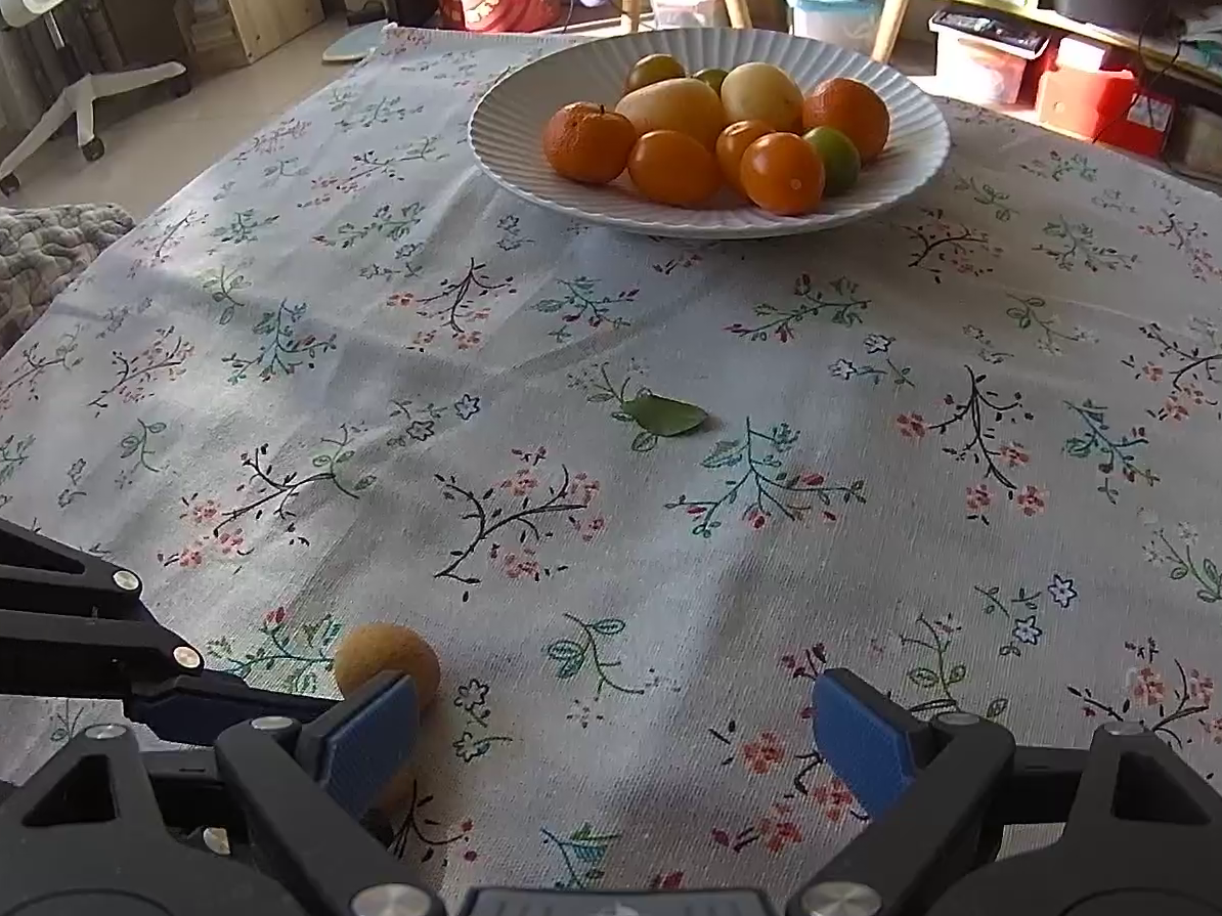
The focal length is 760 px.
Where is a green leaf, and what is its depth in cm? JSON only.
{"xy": [663, 417], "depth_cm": 24.3}
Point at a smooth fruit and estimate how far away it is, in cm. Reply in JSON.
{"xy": [783, 176], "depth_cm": 24.7}
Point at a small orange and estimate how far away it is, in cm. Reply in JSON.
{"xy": [590, 139], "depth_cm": 27.9}
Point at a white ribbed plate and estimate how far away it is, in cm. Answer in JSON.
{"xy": [505, 130], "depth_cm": 31.0}
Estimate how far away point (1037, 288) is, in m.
0.27
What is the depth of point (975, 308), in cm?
26.5
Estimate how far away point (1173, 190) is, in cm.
31.5
